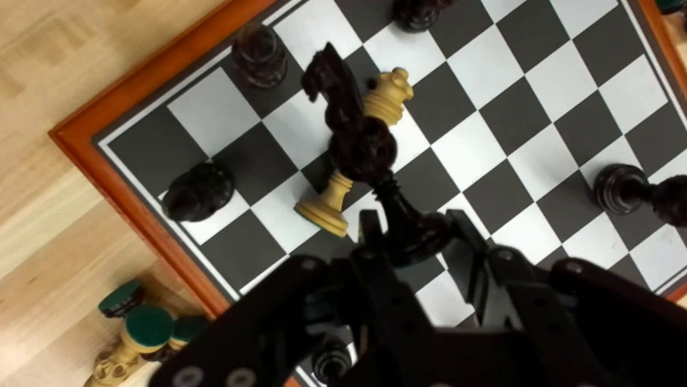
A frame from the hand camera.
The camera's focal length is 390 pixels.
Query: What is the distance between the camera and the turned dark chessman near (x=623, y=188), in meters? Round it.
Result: 0.27 m, roughly.
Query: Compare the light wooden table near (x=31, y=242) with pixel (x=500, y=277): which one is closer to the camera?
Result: Looks like pixel (x=500, y=277).
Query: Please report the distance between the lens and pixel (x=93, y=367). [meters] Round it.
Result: About 0.27 m from the camera.
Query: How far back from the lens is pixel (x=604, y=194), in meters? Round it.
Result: Somewhere near 0.28 m.
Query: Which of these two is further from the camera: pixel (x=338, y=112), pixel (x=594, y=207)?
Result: Pixel (x=594, y=207), by depth.
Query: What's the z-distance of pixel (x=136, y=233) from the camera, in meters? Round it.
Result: Looks like 0.26 m.
